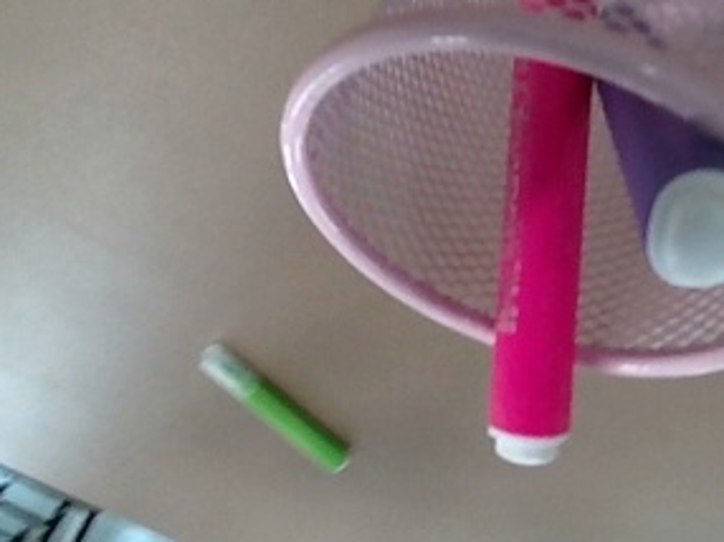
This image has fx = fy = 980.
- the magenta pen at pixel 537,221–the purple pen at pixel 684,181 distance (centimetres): 3.5
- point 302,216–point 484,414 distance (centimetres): 15.8
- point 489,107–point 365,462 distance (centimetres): 48.6
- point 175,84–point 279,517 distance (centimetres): 59.0
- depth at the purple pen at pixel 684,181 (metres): 0.115
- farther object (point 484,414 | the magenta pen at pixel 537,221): point 484,414
